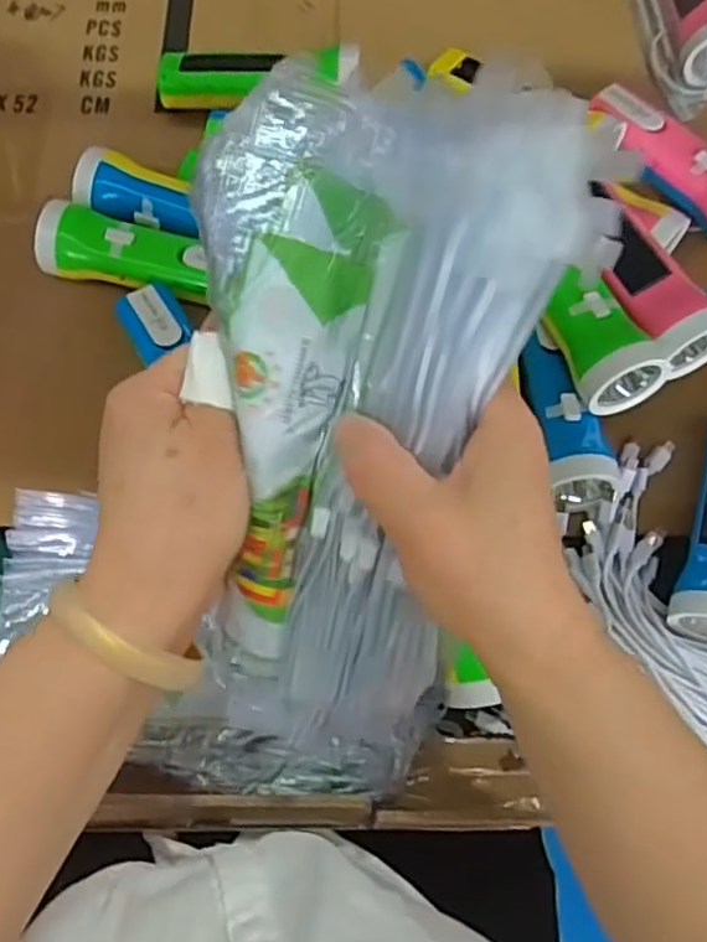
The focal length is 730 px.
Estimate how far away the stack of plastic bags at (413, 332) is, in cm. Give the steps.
Edges: (409, 79), (339, 790)
Real size ≈ 28.4 cm
Size in the image = √((409 − 339)² + (790 − 79)²) = 714 px
Distance from the camera = focal length × real size / size in the image = 730 × 28.4 / 714 = 29.0 cm
